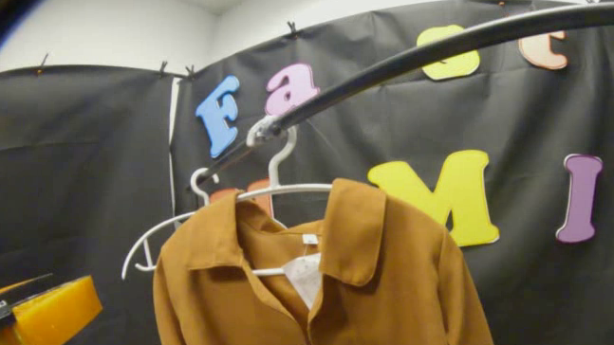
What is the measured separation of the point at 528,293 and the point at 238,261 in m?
0.816

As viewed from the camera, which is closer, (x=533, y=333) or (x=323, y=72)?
(x=533, y=333)

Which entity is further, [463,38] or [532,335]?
[532,335]

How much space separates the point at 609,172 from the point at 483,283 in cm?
55.3

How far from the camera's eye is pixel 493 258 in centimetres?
71.6

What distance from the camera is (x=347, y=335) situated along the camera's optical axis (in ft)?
0.862

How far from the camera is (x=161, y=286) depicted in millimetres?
333

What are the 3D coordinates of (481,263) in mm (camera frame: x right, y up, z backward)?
(481, -269, -731)

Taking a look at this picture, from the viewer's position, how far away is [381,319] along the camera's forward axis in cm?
26.1

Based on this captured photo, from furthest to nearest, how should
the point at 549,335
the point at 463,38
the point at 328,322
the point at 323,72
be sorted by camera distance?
the point at 323,72
the point at 549,335
the point at 328,322
the point at 463,38

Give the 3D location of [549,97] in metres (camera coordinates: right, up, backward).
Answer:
(0.671, 0.321, -0.710)

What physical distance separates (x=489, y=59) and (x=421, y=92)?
0.850 feet

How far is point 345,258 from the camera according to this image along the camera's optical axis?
0.911 ft

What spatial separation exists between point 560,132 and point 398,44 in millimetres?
607

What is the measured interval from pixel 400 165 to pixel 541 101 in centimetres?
49.3

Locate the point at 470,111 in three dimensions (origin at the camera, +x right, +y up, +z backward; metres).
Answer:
(0.461, 0.237, -0.836)

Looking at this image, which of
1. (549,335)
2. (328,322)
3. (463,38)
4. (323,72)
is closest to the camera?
(463,38)

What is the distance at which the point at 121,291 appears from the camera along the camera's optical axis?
909mm

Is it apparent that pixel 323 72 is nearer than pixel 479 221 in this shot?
No

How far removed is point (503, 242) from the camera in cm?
71.5

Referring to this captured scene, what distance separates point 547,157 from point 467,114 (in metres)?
0.275

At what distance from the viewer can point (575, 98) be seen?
2.182 feet

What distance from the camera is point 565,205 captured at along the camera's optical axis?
64.2 cm
